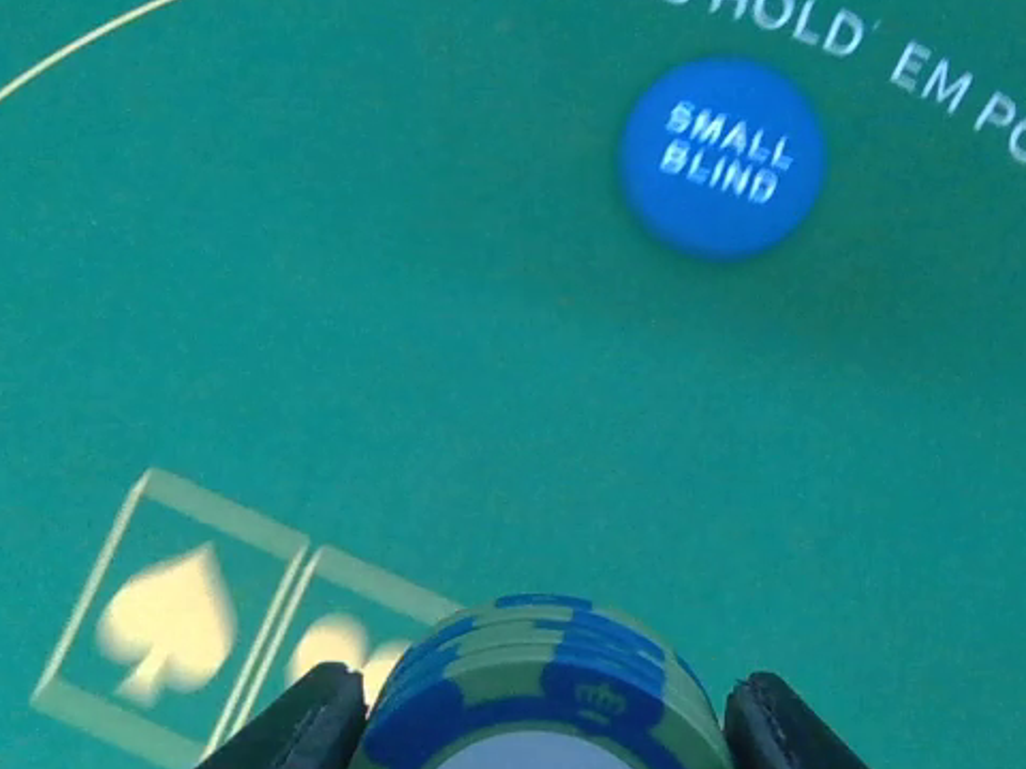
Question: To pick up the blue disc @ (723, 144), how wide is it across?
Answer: Maybe 4.9 centimetres.

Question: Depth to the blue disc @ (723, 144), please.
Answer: Maybe 20.0 centimetres.

